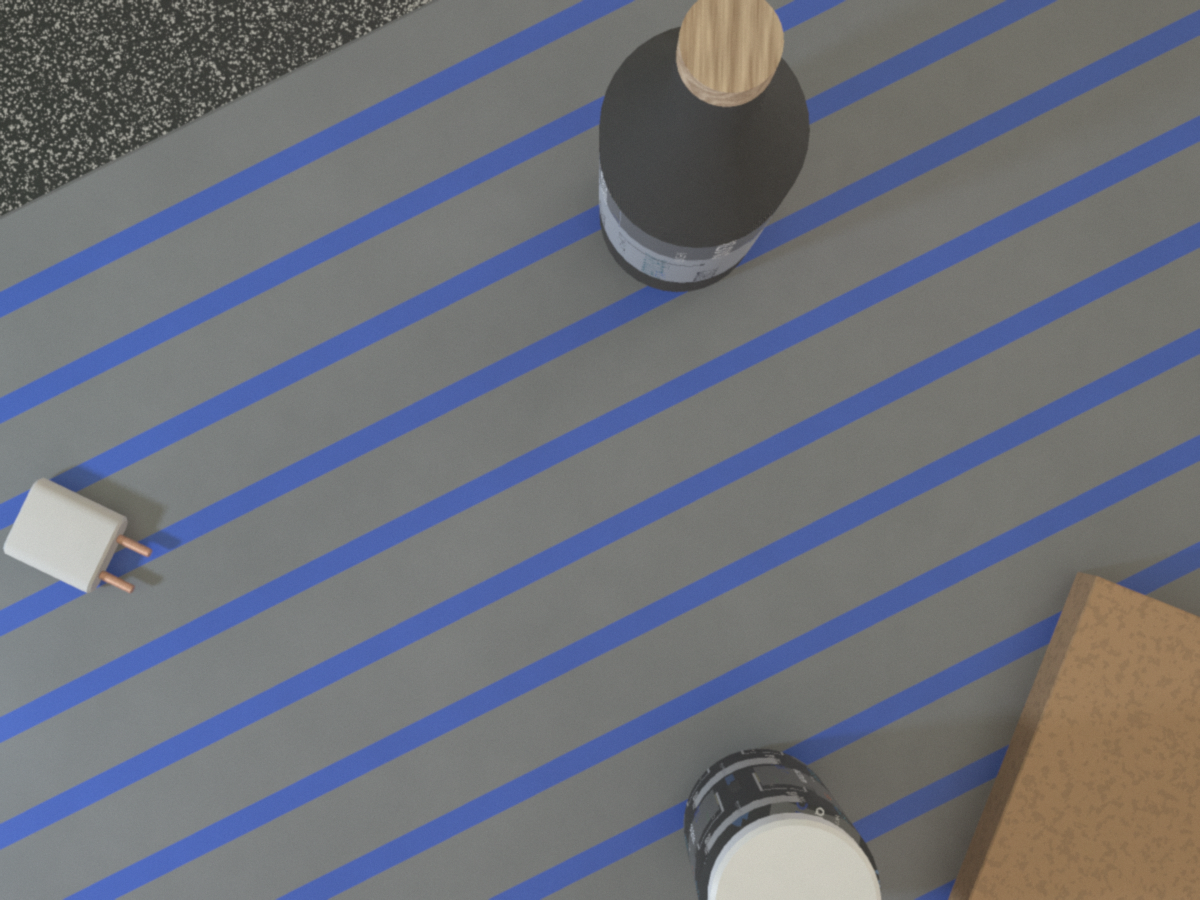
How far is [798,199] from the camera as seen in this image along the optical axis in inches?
29.39

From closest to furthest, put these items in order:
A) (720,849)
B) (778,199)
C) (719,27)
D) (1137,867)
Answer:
(719,27) < (778,199) < (720,849) < (1137,867)

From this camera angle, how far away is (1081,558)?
29.31 inches

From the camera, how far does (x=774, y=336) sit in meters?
0.746

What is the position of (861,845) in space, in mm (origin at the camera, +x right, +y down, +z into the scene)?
(104, 157, 618)

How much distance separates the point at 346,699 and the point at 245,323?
186 millimetres

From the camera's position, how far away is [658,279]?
71.0 centimetres

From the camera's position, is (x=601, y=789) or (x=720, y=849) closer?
(x=720, y=849)

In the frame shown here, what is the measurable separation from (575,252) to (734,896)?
12.25 inches

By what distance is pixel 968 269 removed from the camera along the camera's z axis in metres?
0.746

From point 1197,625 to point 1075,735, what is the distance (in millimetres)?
75

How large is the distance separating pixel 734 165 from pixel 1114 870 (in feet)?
1.294

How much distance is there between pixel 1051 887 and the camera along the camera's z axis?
2.338 ft

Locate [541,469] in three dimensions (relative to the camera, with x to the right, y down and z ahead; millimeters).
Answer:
(-28, 9, 745)

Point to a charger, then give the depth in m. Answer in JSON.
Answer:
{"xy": [69, 537], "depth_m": 0.731}

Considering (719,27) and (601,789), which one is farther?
(601,789)

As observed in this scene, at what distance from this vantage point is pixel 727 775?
699 mm

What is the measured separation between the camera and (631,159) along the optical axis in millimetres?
543
